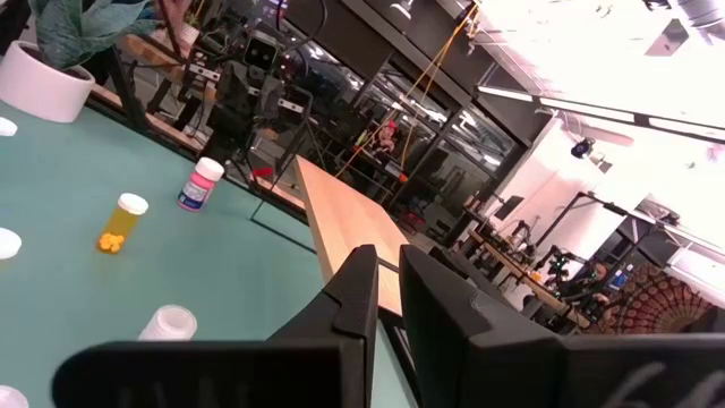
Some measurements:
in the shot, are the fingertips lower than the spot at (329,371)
no
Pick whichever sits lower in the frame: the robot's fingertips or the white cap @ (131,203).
the robot's fingertips
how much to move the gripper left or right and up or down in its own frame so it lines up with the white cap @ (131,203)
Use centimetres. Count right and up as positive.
-24.1, -7.6
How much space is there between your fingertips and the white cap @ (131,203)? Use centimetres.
35.5
